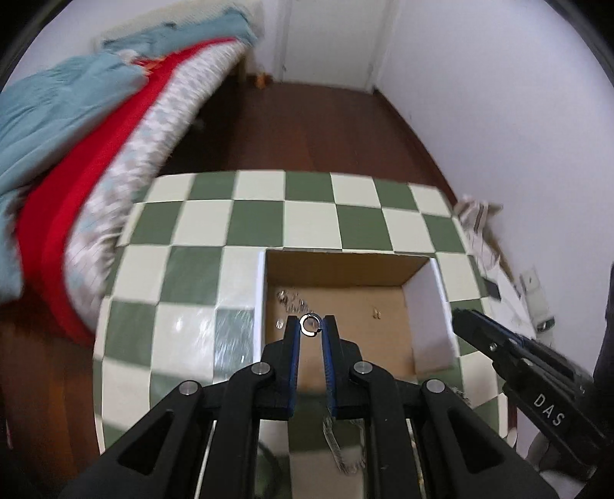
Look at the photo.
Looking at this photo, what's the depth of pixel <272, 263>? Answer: 223 mm
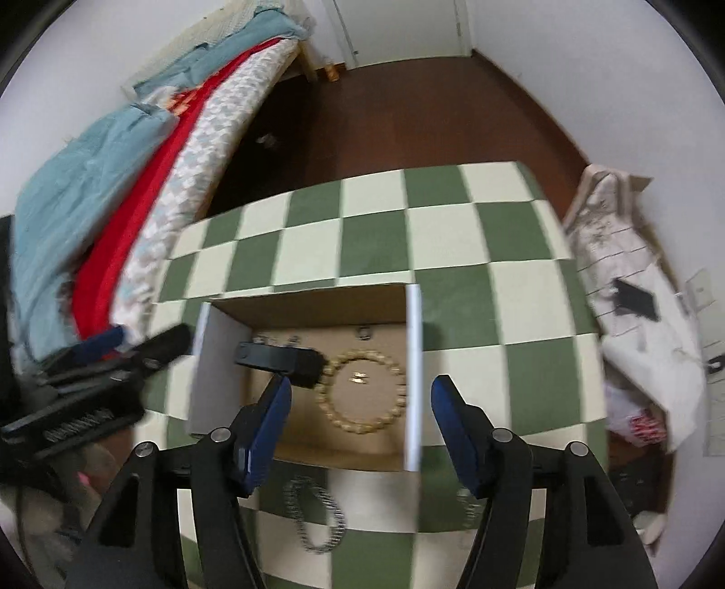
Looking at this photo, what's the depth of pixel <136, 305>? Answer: 361 mm
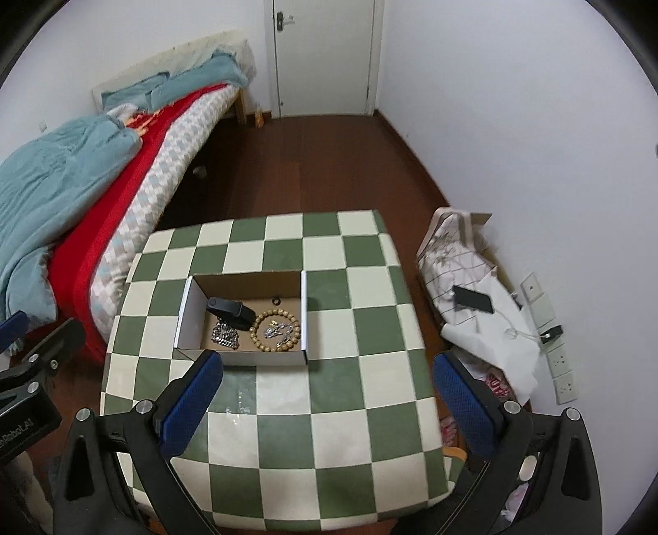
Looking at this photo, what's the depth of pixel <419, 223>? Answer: 1157 mm
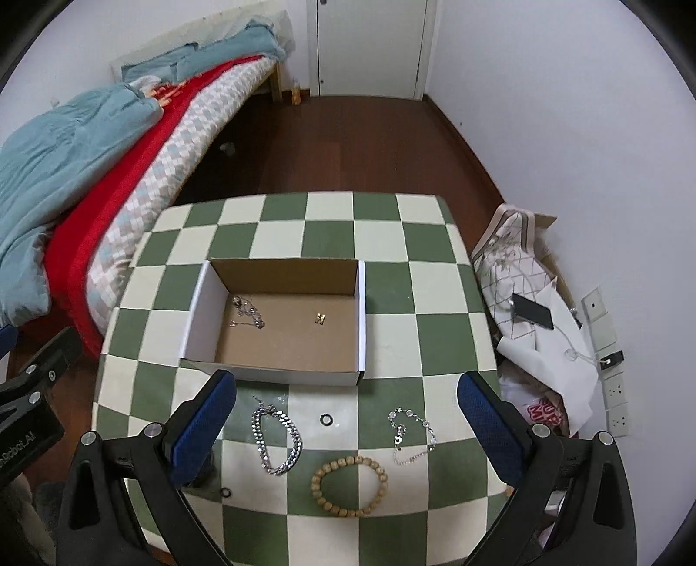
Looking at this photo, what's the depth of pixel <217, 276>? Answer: 297 mm
